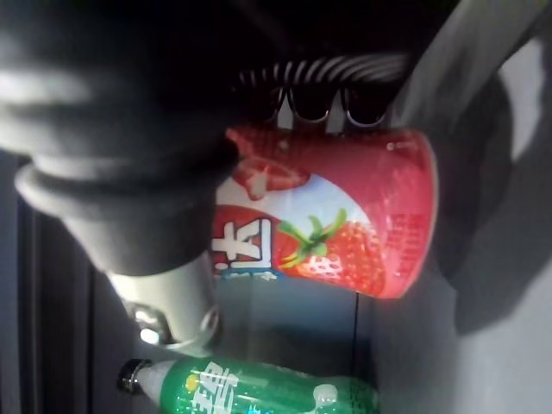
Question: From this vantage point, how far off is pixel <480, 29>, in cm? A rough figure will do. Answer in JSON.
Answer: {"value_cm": 9}

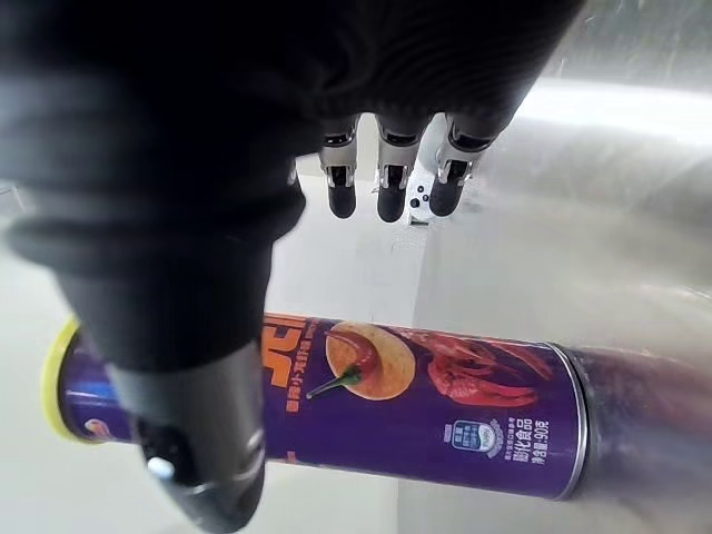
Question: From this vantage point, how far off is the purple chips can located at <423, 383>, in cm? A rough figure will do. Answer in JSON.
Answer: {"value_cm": 14}

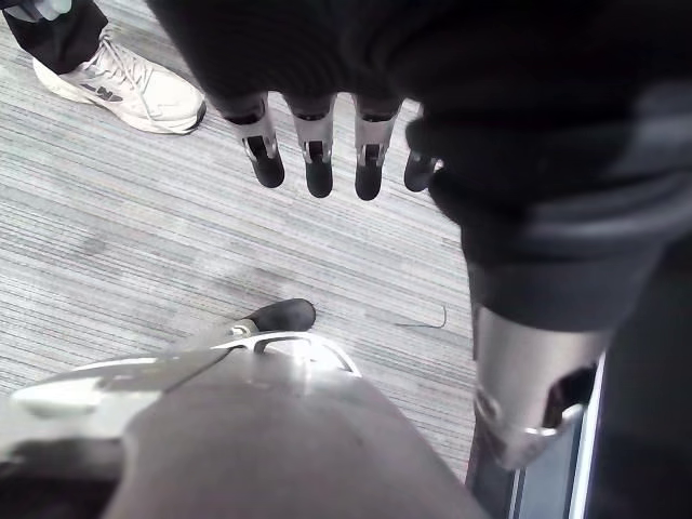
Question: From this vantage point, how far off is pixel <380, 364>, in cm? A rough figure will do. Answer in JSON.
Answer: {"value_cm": 61}

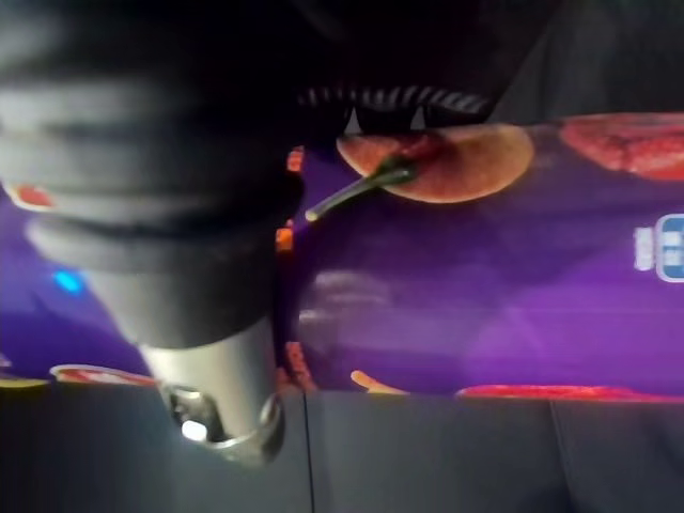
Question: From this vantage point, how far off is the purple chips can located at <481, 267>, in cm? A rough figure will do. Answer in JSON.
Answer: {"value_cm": 7}

